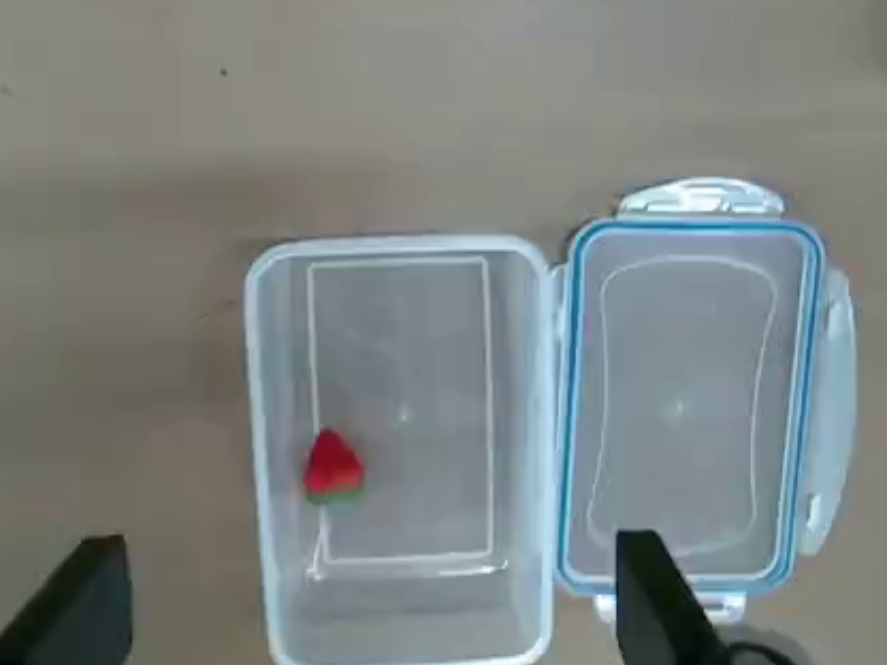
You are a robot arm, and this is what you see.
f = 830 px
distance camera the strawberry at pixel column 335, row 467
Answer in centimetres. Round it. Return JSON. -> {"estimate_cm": 41}
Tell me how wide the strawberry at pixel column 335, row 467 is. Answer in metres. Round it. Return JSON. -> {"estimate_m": 0.03}
